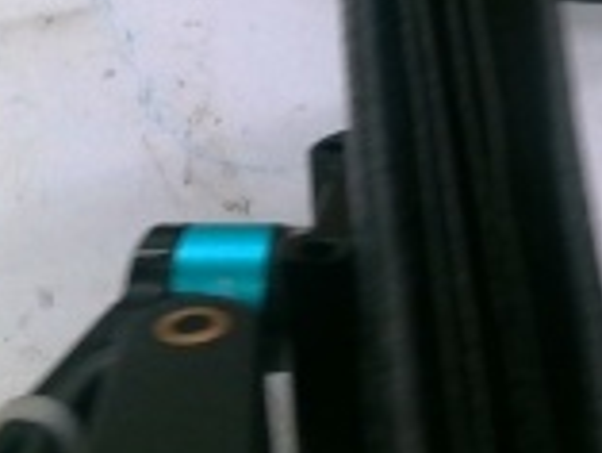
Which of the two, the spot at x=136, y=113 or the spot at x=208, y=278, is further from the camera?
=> The spot at x=136, y=113
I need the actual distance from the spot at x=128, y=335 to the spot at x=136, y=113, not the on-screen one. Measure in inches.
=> 5 inches
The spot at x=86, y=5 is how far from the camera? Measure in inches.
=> 9 inches
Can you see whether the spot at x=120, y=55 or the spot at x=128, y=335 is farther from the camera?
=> The spot at x=120, y=55
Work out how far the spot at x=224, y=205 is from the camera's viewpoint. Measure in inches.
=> 7 inches
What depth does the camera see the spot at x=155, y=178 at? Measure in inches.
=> 8 inches
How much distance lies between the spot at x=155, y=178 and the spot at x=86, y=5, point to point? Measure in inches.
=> 3 inches
